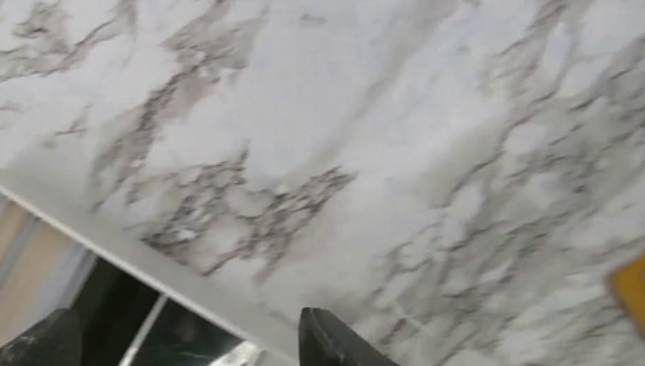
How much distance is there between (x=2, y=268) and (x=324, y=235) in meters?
0.158

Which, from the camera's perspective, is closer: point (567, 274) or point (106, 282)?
point (106, 282)

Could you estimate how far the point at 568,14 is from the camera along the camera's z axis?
322 mm

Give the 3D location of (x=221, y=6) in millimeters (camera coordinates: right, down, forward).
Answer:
(-55, -93, 327)

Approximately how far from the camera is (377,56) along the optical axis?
32.1 cm

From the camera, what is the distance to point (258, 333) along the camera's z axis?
26.5cm

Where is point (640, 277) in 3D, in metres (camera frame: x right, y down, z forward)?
(0.145, 0.045, 0.303)

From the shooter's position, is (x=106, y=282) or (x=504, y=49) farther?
(x=504, y=49)

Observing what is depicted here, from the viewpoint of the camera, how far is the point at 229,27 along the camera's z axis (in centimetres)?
32.5

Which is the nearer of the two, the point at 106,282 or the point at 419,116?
the point at 106,282

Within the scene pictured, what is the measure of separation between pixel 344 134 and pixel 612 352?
163mm

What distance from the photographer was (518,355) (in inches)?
11.89

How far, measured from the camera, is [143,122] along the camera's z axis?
0.320m

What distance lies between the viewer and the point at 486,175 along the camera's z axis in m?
0.313

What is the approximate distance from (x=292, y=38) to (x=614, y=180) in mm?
170

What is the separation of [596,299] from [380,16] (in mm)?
173

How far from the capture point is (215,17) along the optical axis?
0.326 meters

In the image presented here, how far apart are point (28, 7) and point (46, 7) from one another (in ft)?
0.037

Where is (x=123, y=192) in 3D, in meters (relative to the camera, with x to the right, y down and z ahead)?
(-0.107, 0.004, 0.315)

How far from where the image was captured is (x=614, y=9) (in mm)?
322
